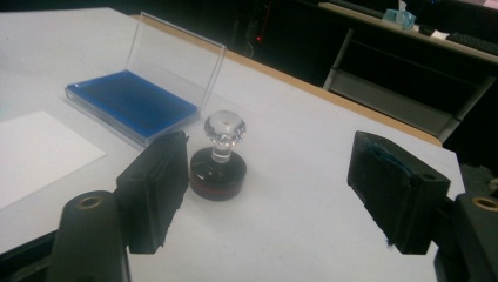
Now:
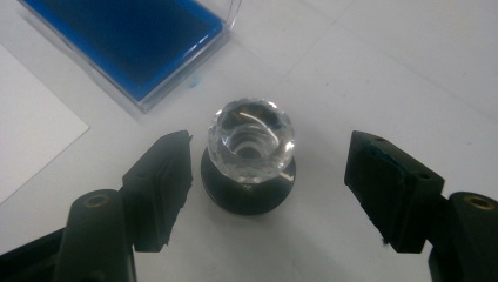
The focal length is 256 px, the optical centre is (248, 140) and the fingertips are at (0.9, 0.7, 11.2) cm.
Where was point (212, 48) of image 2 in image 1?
[189, 121]
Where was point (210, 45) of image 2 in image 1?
[188, 118]
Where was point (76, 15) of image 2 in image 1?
[106, 98]
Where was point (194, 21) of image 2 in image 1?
[179, 107]
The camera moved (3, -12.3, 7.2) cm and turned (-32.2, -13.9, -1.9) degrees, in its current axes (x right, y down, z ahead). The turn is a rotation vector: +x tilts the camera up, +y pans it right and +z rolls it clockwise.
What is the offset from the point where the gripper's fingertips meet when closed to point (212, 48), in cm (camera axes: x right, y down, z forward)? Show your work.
Match in image 1: (189, 121)
Lens distortion: small
Without the rotation = (189, 121) rotated by (32.2, 13.9, 1.9) degrees = (251, -48)
Parallax in y = -48 − 48 = -96 px
Pixels from centre = -48 − 140 = -188 px
Depth = (focal length × move down − pixels from centre × move ahead) / parallax = (256 × (-12.3) − (-188) × 7.2) / (-96) = (-3148.8 − (-1353.6)) / (-96) = -1795.2 / (-96) = 18.7 cm
Right of the camera = (x − centre x) × depth / focal length = (212 − 248) × 18.7 / 256 = -2.6 cm
Down from the camera = (y − centre y) × depth / focal length = (48 − 140) × 18.7 / 256 = -6.7 cm
Offset = (right, down, depth) − fingertips = (-2.6, -6.7, 18.7) − (0.9, 0.7, 11.2) = (-3.5, -7.4, 7.5) cm
If I closed now, would that point be between the fingertips? no
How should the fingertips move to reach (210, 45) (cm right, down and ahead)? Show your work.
Match in image 1: (188, 118)
Lens distortion: small
Without the rotation = (188, 118) rotated by (32.2, 13.9, 1.9) degrees = (250, -52)
Parallax in y = -52 − 45 = -97 px
Pixels from centre = -52 − 140 = -192 px
Depth = (focal length × move down − pixels from centre × move ahead) / parallax = (256 × (-12.3) − (-192) × 7.2) / (-97) = (-3148.8 − (-1382.4)) / (-97) = -1766.4 / (-97) = 18.2 cm
Right of the camera = (x − centre x) × depth / focal length = (210 − 248) × 18.2 / 256 = -2.7 cm
Down from the camera = (y − centre y) × depth / focal length = (45 − 140) × 18.2 / 256 = -6.8 cm
Offset = (right, down, depth) − fingertips = (-2.7, -6.8, 18.2) − (0.9, 0.7, 11.2) = (-3.6, -7.5, 7.0) cm
If I closed now, would that point be between the fingertips? no
